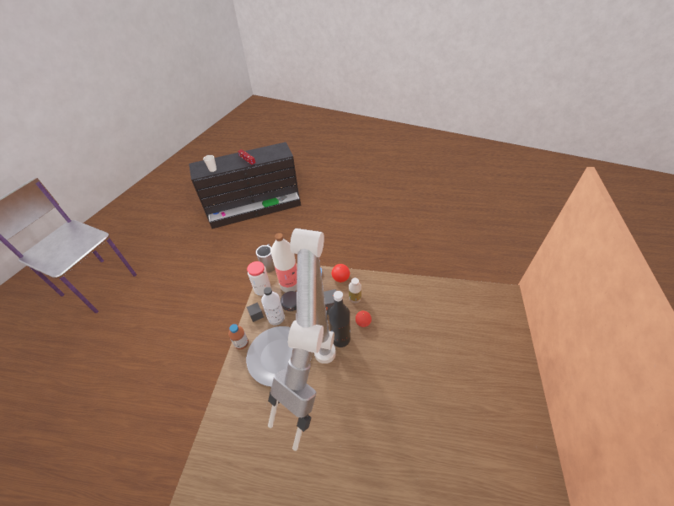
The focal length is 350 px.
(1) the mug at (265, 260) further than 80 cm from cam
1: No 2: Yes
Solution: 2
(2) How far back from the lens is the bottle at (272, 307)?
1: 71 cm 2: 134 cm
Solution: 2
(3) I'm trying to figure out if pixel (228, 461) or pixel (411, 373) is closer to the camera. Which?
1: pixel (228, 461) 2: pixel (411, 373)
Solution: 1
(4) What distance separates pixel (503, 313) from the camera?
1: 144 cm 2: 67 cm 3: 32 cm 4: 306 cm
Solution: 1
